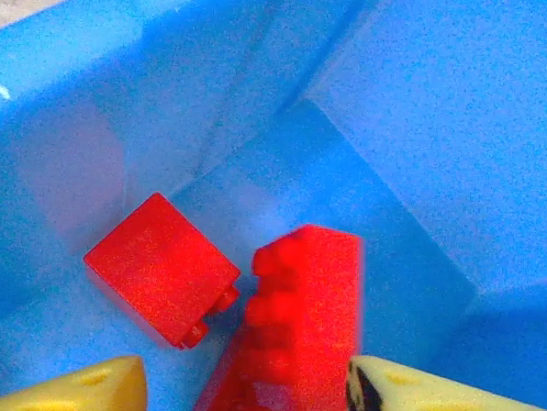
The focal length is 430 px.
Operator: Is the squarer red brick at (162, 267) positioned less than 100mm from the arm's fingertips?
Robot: yes
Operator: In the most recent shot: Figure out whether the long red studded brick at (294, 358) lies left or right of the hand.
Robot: Right!
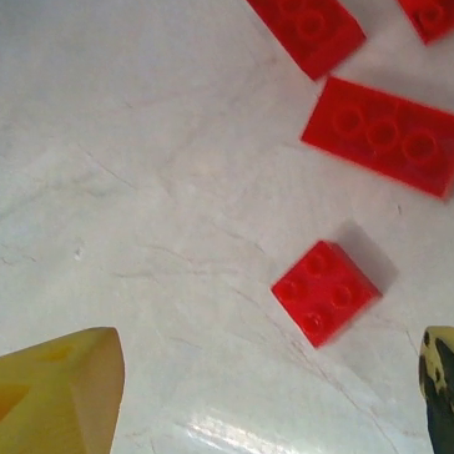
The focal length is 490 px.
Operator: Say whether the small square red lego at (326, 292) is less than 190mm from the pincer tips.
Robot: yes
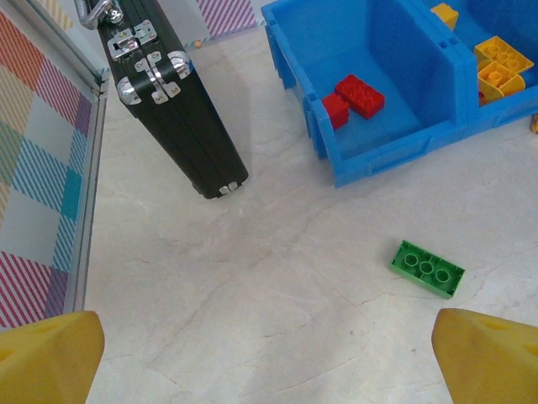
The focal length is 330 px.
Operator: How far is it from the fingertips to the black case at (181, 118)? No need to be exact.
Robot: The fingertips are 243mm from the black case at (181, 118).
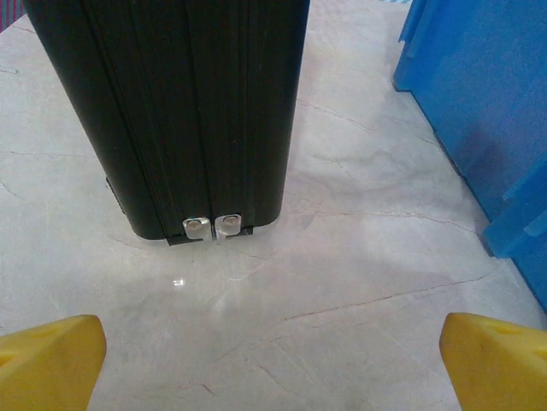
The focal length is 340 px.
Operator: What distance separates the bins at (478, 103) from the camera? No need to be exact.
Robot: 169mm, roughly.
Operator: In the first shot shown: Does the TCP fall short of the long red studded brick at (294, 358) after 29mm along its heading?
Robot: no
